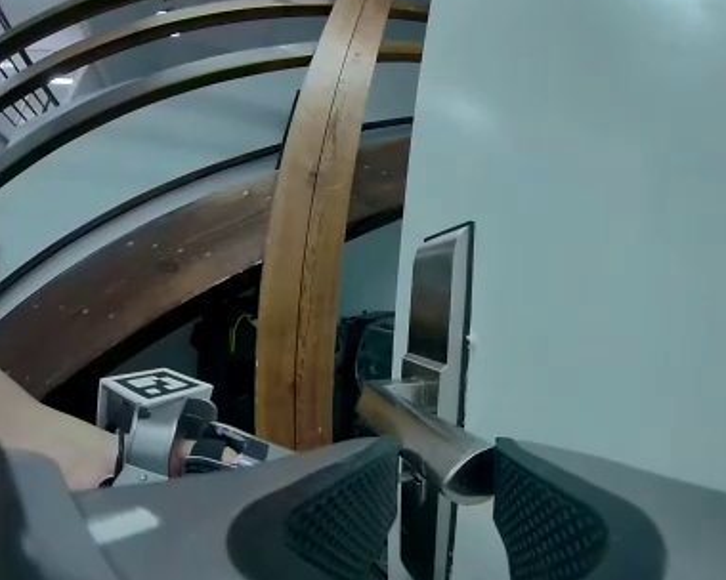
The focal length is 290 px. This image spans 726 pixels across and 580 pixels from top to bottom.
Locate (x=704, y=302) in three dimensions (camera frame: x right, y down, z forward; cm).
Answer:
(10.8, 0.3, 5.1)

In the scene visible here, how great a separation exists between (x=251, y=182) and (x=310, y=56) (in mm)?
362

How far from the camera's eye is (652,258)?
71 millimetres

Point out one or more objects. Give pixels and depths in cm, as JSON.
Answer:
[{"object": "door handle", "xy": [409, 426], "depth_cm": 12.5}]

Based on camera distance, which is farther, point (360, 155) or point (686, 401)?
point (360, 155)

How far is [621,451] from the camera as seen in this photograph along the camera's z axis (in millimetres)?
72

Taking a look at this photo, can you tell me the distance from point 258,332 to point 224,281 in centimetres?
20.9

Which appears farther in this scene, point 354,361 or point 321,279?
point 354,361

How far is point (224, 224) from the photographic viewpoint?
701 mm

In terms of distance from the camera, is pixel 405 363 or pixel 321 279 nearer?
pixel 405 363

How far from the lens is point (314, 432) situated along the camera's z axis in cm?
59.0

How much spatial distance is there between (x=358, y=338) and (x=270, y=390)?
695 millimetres

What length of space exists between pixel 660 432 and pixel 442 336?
0.147m

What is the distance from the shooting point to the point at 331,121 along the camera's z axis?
24.92 inches

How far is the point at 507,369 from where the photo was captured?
0.144 m

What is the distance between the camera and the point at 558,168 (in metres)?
0.120

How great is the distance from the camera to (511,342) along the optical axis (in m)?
0.143

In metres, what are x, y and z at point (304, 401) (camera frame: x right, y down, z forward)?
(-0.126, 0.226, 0.589)
